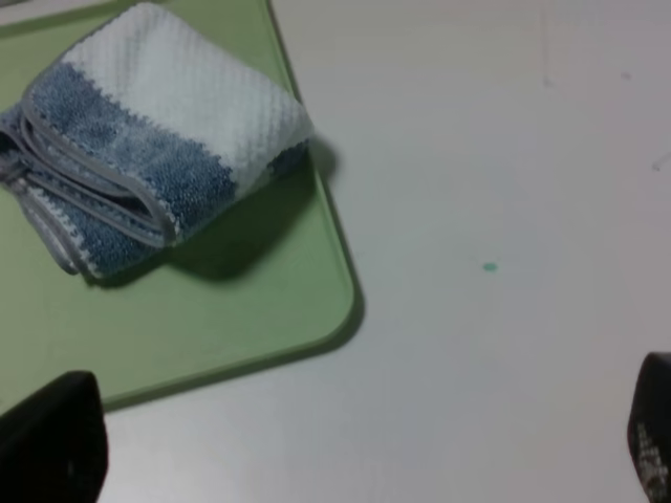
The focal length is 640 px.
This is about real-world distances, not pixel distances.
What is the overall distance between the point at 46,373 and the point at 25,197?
11.1 centimetres

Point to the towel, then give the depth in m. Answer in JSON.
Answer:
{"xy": [158, 147], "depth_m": 0.370}

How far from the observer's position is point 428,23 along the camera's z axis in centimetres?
50.5

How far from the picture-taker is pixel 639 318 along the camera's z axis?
36.0cm

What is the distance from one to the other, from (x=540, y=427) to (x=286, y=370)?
0.138m

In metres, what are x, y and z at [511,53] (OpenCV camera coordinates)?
(0.132, -0.146, 0.479)

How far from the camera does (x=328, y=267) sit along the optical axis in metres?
0.392

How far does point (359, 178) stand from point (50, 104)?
0.197 metres

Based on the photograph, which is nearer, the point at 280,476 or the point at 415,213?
the point at 280,476

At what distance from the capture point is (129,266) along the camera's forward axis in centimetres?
39.6

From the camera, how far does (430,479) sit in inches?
12.70

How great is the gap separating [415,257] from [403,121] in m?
0.114

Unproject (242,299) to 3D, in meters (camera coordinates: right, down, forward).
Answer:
(-0.055, 0.030, 0.385)

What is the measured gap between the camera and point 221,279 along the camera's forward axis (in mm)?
394

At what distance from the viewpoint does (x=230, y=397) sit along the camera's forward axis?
35.4 centimetres

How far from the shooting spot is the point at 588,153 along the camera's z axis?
0.422 m

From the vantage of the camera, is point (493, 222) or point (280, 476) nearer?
point (280, 476)

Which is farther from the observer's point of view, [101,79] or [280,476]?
[101,79]

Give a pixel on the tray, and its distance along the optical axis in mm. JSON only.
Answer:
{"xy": [232, 304], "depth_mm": 383}
